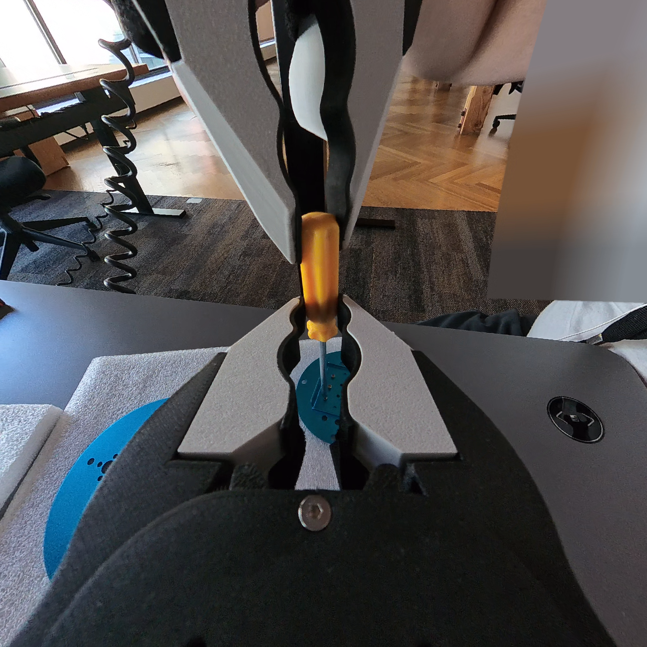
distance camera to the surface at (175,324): 27.9 cm
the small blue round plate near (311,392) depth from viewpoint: 21.7 cm
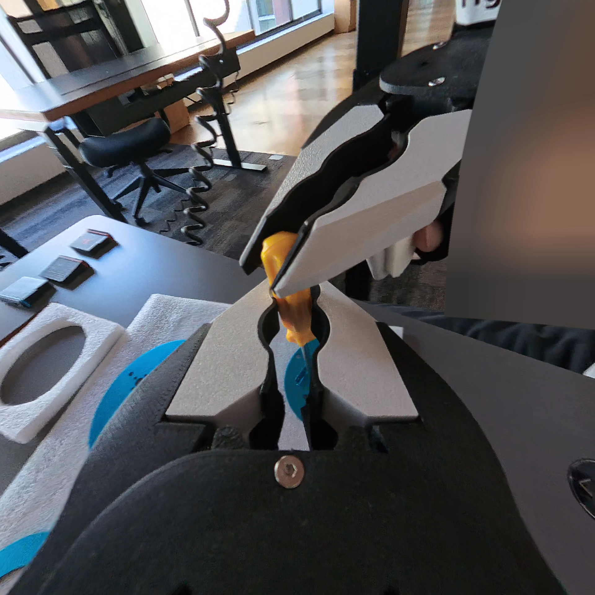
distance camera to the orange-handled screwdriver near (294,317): 11.5 cm
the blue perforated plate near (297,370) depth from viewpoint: 21.2 cm
